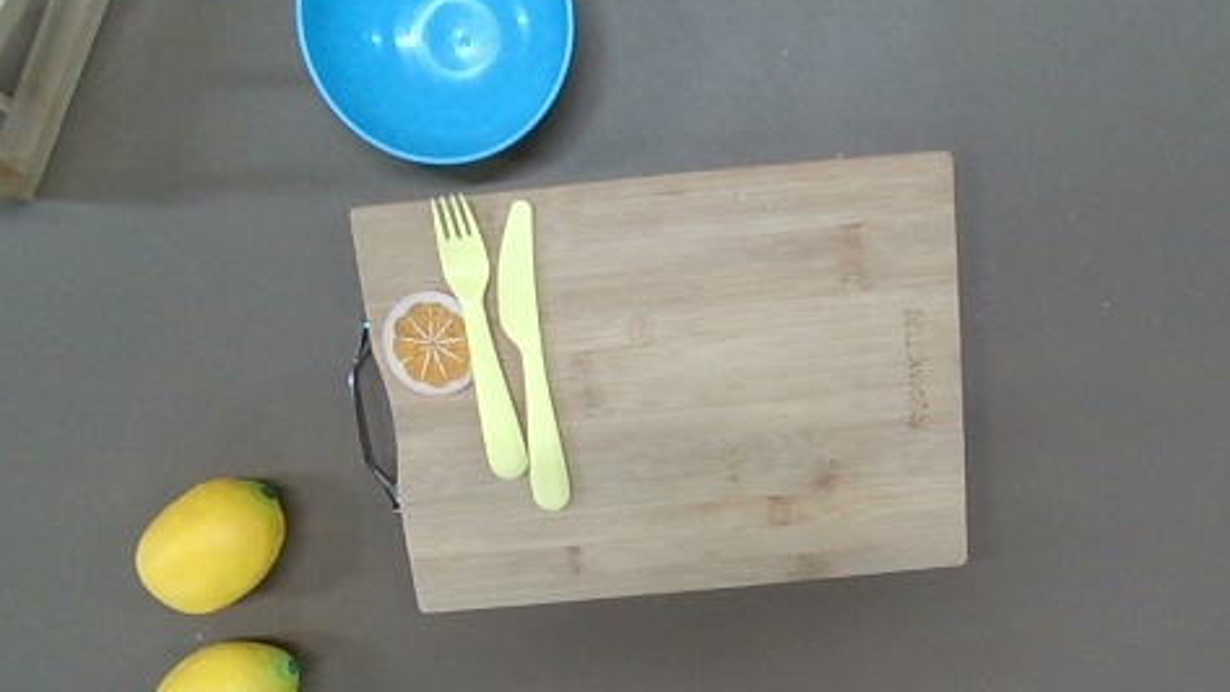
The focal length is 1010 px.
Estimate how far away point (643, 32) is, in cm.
54.1
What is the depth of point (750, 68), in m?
0.546
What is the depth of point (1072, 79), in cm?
54.9
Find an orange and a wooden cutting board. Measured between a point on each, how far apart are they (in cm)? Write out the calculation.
Orange: pixel (425, 336), depth: about 55.9 cm
Wooden cutting board: pixel (752, 323), depth: about 56.3 cm
Difference across the image: about 18.2 cm
Depth difference = 56.3 - 55.9 = 0.4 cm
Distance = sqrt(difference across the image^2 + depth difference^2) = sqrt(18.2^2 + 0.4^2) = 18.2 cm
